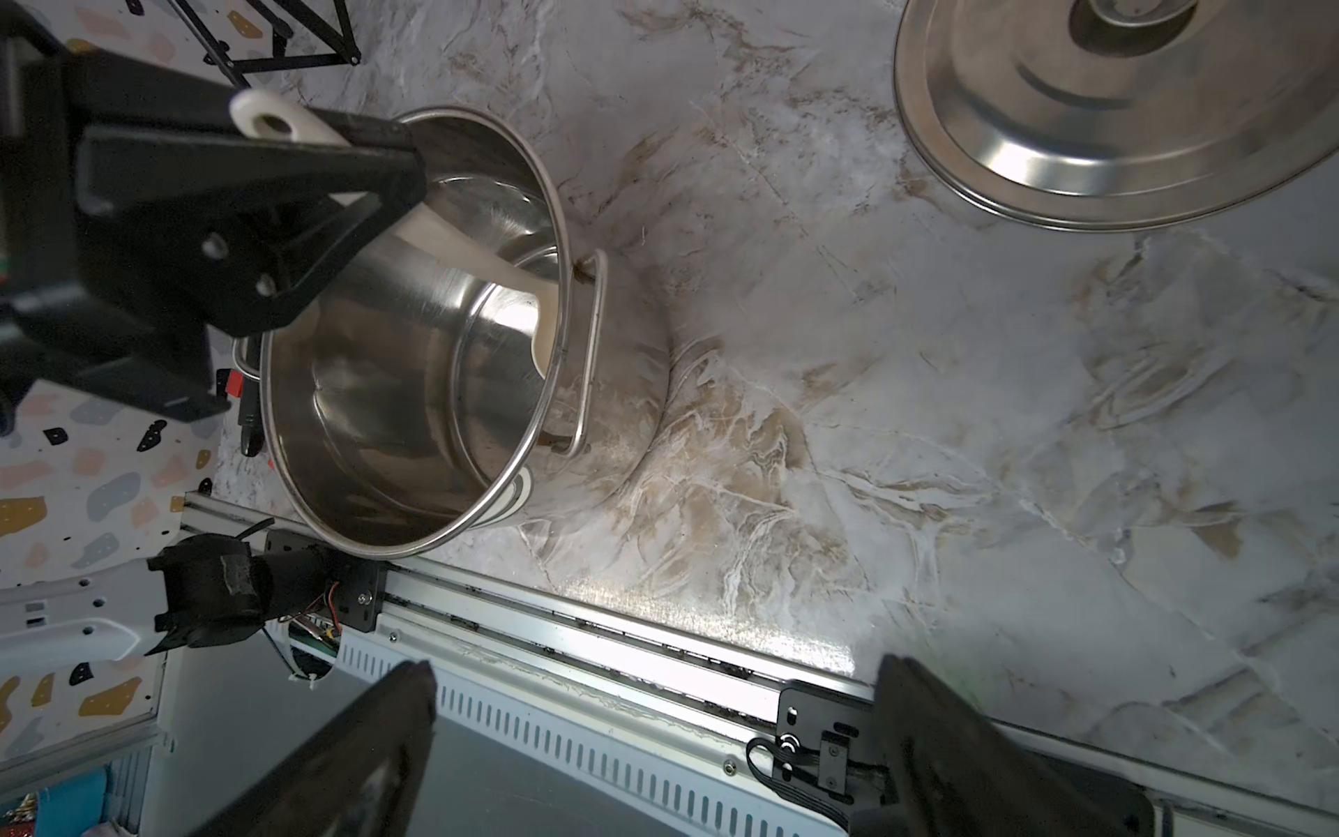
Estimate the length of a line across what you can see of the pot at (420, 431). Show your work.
Physical span ≈ 22.0 cm
Edges: (354, 553), (564, 219)
Span in the image = sqrt((564 - 354)^2 + (553 - 219)^2) = 395 px
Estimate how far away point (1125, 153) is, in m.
0.280
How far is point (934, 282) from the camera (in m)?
0.324
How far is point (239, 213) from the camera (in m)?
0.148
